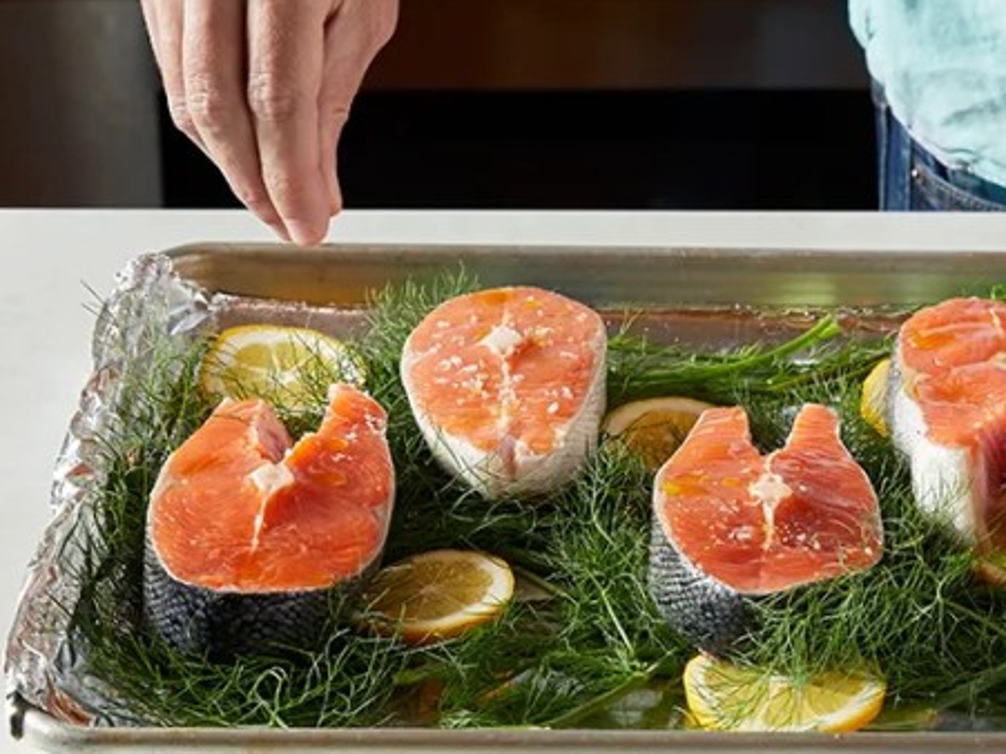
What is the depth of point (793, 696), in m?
0.994
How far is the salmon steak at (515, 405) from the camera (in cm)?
114.5
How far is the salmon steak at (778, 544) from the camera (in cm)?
105.1
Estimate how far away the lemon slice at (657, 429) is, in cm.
118.4
